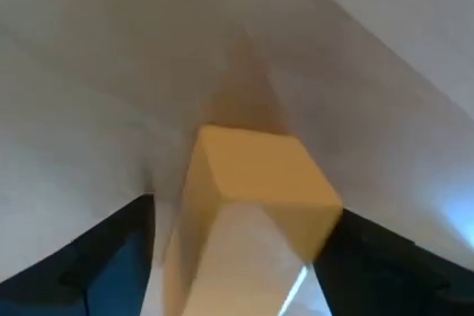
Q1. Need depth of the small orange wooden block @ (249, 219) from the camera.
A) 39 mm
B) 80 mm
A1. B

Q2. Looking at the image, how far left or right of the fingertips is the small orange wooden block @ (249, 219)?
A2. 1 mm right.

